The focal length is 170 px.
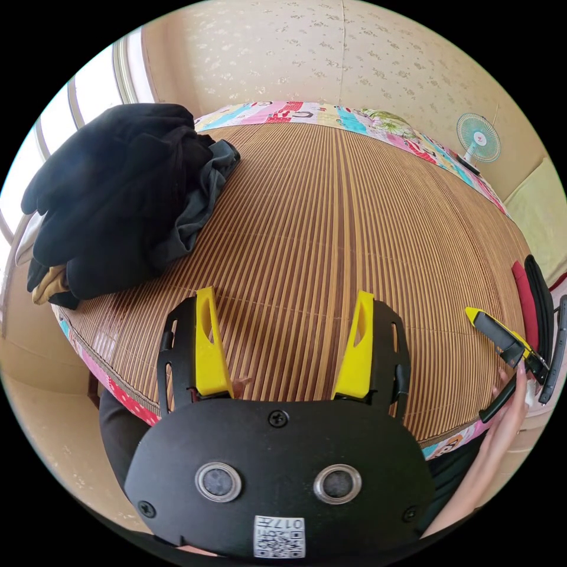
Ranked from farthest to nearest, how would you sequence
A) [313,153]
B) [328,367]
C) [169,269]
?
1. [313,153]
2. [169,269]
3. [328,367]

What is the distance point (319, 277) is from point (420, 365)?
0.467 feet

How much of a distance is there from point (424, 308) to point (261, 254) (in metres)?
0.200

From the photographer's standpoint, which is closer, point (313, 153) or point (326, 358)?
point (326, 358)

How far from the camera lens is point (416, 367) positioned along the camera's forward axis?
12.6 cm

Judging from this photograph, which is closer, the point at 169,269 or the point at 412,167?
the point at 169,269

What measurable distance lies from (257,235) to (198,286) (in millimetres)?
94

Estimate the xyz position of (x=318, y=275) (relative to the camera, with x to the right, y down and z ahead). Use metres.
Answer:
(0.034, -0.015, 0.174)

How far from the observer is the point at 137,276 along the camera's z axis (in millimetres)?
156

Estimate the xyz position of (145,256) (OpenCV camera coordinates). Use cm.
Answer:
(-16.2, -3.8, 14.9)

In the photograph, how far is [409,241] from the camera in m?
0.194

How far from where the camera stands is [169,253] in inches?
6.68

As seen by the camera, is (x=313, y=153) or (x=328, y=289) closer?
(x=328, y=289)

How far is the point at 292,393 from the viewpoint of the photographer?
128mm

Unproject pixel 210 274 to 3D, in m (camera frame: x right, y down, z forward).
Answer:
(-0.088, -0.018, 0.181)

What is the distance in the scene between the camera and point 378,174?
275 millimetres

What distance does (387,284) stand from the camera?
167 mm

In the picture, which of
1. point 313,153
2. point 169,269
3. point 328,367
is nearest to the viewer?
point 328,367

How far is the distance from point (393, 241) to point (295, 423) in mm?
232

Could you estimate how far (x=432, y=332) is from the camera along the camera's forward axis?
0.140 m

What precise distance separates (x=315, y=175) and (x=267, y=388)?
330 millimetres

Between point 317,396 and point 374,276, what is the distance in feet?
0.444

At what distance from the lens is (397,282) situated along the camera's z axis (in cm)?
16.8
